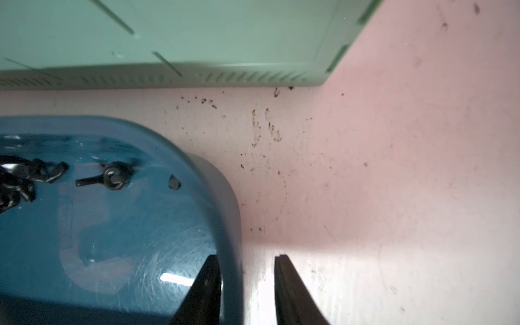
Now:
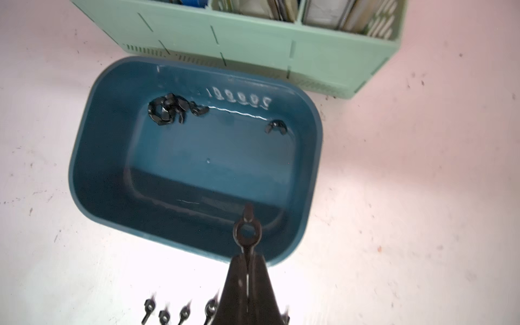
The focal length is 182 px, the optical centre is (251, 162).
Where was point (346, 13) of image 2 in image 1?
out of view
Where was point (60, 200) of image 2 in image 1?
out of view
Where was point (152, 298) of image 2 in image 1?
out of view
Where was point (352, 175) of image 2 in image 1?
[351, 239]
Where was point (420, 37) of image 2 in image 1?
out of view
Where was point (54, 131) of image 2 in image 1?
out of view
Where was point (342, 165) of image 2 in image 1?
[328, 223]
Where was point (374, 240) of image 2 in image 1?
out of view
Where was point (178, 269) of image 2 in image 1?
out of view
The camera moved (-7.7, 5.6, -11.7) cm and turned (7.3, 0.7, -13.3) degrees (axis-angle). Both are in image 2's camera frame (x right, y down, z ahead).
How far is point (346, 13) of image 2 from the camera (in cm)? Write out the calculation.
In image 1: out of view, so can't triangulate
Estimated depth ≈ 19.8 cm
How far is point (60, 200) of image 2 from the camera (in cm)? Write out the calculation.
In image 1: out of view, so can't triangulate
Estimated depth ≈ 26.0 cm
